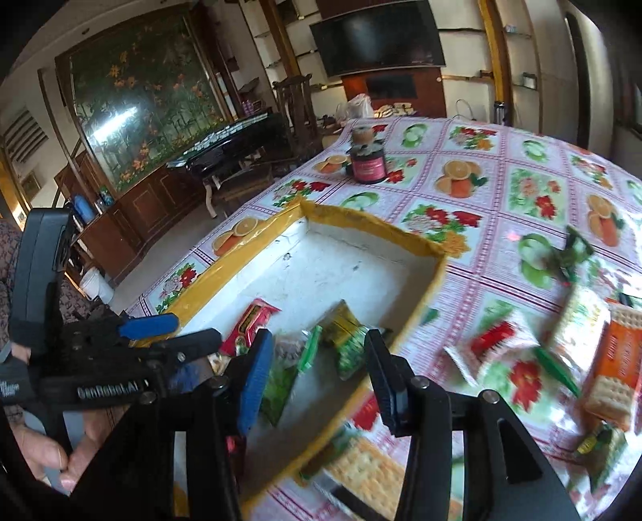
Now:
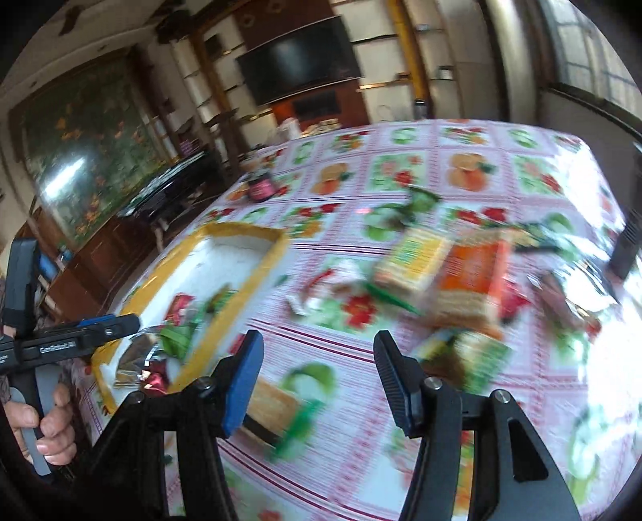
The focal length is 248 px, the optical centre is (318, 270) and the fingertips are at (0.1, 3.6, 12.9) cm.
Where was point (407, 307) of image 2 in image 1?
[572, 388]
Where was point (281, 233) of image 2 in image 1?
[435, 249]
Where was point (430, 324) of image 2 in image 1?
[580, 405]
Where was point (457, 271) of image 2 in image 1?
[613, 354]
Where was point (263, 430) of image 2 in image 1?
out of view
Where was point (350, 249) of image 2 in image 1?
[508, 289]
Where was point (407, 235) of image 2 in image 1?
[575, 294]
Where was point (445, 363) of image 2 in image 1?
[594, 458]
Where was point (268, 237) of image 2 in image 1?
[407, 246]
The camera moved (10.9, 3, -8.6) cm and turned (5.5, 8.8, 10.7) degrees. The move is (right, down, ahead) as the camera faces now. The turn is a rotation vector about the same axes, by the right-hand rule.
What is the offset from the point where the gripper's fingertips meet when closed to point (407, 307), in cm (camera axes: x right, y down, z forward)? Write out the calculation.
Same point in image 1: (572, 388)
Lens distortion: too large to triangulate
Estimated depth ≈ 19.2 cm
Right of the camera ≈ 7.3 cm
Down from the camera ≈ 3.0 cm
From the fingertips = (right, down, depth) - fingertips = (7.3, 3.0, 19.2) - (0.1, 3.6, 12.9) = (7.2, -0.6, 6.3) cm
Between the fingers? no
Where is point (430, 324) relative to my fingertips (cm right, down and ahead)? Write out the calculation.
Same point in image 1: (580, 405)
Lens distortion: too large to triangulate
Estimated depth ≈ 18.6 cm
Right of the camera ≈ 9.2 cm
Down from the camera ≈ 4.4 cm
From the fingertips = (right, down, depth) - fingertips = (9.2, 4.4, 18.6) - (0.1, 3.6, 12.9) = (9.1, 0.8, 5.7) cm
Between the fingers? no
